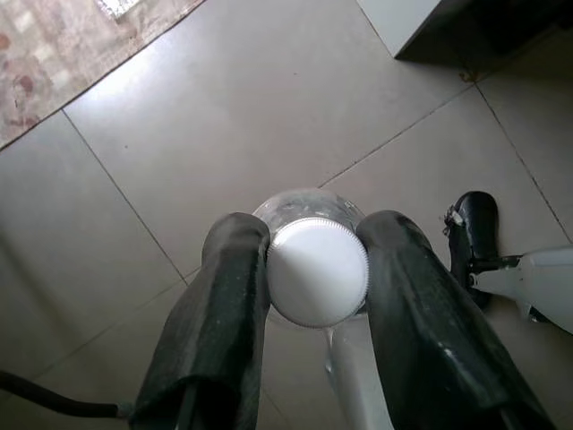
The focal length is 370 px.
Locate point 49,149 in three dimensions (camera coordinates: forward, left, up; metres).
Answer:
(0.621, 0.413, 0.114)

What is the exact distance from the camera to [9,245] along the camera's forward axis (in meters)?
0.634

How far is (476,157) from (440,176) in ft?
0.223

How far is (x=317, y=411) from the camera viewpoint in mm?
658

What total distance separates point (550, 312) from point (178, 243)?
0.538m

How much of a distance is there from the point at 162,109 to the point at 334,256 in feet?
1.952

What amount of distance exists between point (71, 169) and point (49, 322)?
0.275 meters

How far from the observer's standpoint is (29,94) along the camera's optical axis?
612 mm

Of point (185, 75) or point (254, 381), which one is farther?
point (185, 75)

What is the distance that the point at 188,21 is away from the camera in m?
0.589

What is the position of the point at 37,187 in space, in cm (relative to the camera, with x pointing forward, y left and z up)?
(62.7, 43.8, 4.8)

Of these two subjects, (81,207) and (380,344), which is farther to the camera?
(81,207)

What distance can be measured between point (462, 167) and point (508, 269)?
7.82 inches

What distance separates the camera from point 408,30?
1.619 ft

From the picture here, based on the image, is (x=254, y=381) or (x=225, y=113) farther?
(x=225, y=113)

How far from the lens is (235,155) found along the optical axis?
0.613 metres

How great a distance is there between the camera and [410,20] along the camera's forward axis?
0.476 meters

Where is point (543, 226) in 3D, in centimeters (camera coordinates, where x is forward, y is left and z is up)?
(61.4, -42.9, -1.9)

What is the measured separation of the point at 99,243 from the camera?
636 millimetres

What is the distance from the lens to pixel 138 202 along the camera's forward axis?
62.8cm

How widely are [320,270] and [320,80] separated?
56.0 centimetres
